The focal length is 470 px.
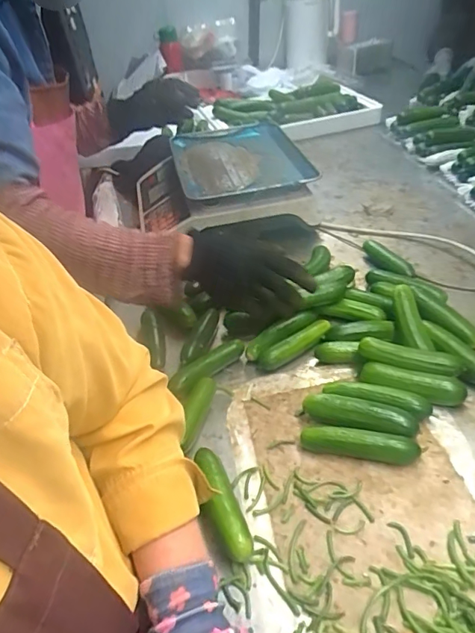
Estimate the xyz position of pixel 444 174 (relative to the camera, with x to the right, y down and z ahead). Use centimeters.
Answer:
(44.0, -30.2, 100.6)

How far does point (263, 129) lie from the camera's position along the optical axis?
43.17 inches

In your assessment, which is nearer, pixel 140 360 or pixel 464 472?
pixel 140 360

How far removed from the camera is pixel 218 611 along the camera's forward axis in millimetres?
339

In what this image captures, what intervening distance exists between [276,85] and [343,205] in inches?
34.04

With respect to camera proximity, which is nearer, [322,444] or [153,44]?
[322,444]

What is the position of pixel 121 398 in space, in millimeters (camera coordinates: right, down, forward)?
(-93, 66, 378)

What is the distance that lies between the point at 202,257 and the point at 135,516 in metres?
0.329

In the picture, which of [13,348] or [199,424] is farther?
[199,424]

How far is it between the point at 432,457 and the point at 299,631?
8.87 inches

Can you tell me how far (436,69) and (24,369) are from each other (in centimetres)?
152.1

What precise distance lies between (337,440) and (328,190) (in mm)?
667

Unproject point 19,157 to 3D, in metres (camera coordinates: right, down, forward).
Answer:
(-0.250, -0.182, 0.543)

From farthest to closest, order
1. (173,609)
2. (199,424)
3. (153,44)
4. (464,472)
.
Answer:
(153,44), (199,424), (464,472), (173,609)

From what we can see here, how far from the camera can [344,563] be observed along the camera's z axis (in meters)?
0.427

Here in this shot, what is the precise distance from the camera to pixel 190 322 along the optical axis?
2.291 feet

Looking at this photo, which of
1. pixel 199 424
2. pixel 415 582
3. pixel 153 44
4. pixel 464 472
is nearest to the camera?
pixel 415 582

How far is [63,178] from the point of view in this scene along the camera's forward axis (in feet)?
2.327

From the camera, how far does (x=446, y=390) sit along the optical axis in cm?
54.3

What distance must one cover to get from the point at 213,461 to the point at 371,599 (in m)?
0.188

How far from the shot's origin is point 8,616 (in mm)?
204

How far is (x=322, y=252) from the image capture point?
77.8cm

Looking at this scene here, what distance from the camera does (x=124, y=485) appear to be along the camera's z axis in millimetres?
376
